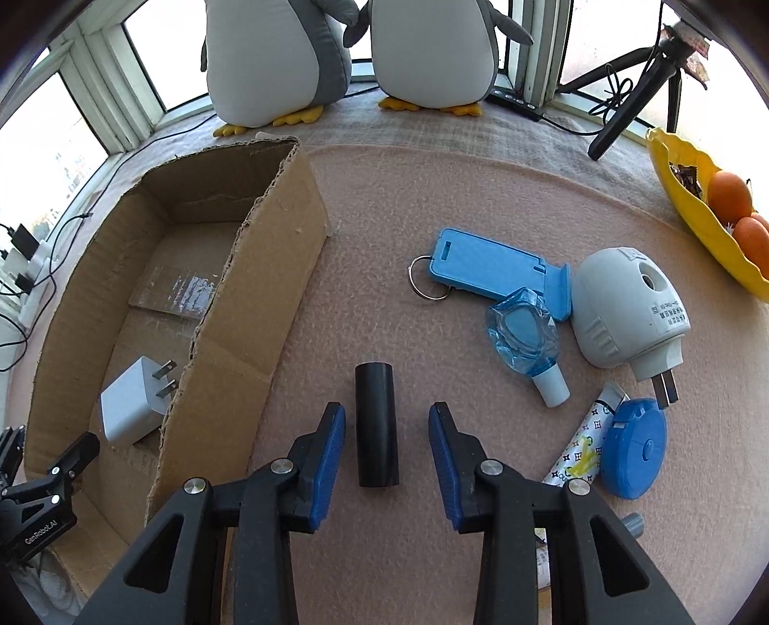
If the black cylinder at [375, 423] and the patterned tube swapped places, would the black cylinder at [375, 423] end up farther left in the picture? No.
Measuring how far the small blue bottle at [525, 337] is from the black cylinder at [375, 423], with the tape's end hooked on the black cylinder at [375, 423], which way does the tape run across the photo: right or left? Right.
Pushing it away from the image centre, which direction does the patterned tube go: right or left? Right.
